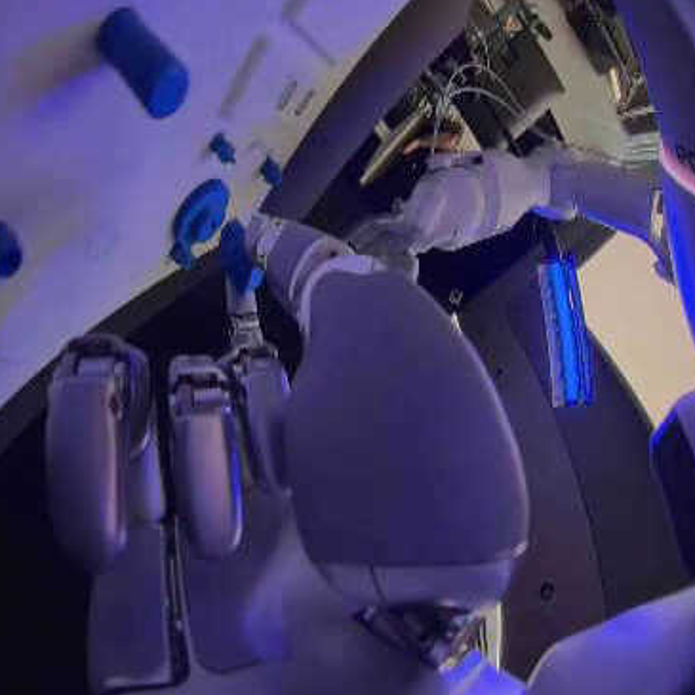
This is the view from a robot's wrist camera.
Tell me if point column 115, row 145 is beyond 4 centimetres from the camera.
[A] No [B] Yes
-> [B] Yes
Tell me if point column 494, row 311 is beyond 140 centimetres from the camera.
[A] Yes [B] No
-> [A] Yes
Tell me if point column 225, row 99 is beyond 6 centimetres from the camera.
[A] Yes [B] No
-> [A] Yes
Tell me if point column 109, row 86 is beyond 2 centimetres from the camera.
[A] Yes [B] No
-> [A] Yes
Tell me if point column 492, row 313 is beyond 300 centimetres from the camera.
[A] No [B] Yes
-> [A] No
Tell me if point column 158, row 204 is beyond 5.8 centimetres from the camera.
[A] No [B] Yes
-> [B] Yes
